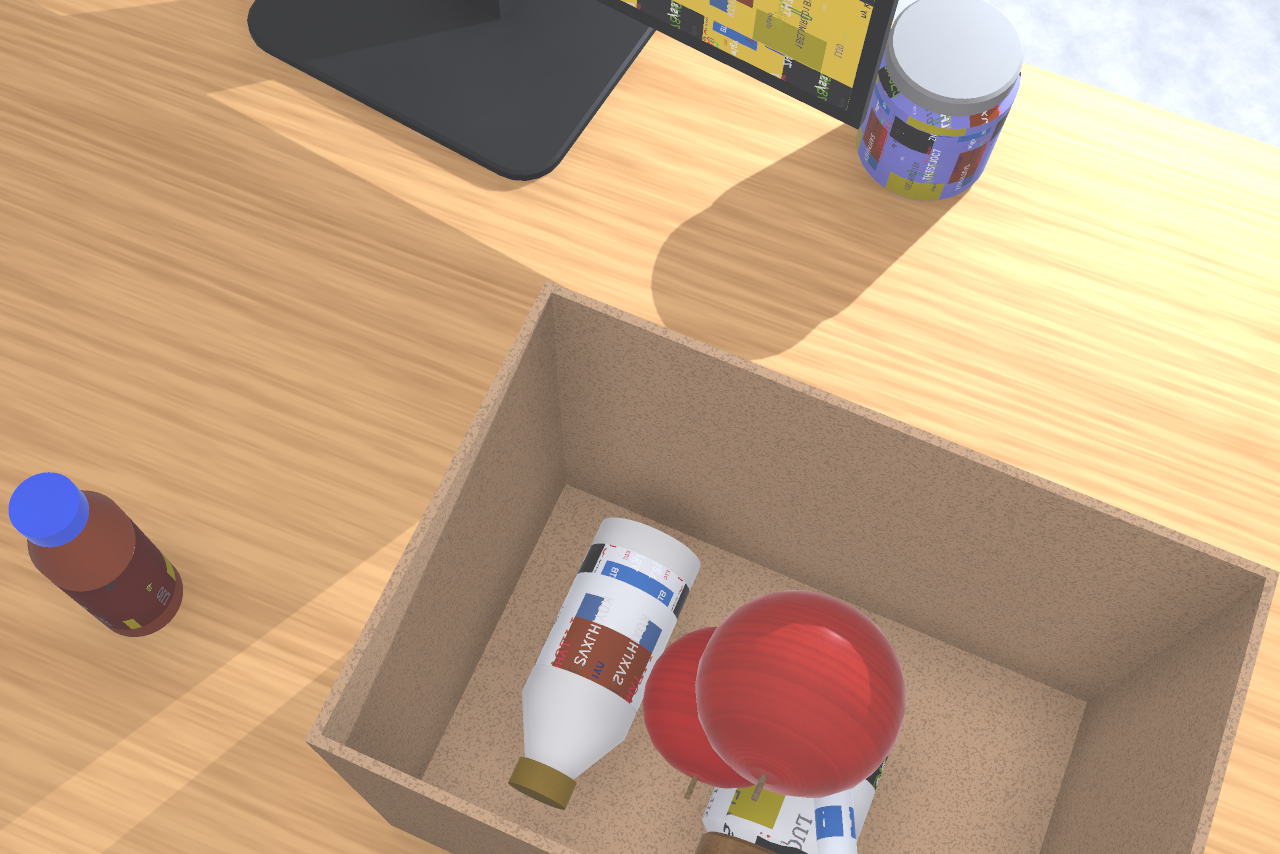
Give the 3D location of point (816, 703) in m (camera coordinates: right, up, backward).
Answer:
(0.065, -0.101, -0.529)

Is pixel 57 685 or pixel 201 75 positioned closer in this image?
pixel 57 685

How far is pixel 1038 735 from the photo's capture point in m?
0.728

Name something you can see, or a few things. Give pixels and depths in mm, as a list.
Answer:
- jar (940, 97): 763 mm

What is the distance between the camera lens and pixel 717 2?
74.3 centimetres

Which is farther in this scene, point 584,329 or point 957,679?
point 957,679

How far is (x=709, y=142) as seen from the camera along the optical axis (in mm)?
865

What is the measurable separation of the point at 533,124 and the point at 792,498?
317 millimetres

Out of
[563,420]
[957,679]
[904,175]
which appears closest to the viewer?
[563,420]

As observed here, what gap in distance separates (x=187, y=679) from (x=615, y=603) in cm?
22.6

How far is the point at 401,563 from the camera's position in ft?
1.740

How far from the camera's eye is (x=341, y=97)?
0.872 meters

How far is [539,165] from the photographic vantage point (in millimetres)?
845

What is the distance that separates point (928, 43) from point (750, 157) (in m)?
0.132

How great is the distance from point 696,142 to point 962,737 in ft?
1.237

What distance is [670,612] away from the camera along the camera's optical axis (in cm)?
70.7

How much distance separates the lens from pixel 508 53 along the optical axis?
0.875 m

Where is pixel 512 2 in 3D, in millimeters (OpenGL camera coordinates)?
(-78, 261, -888)
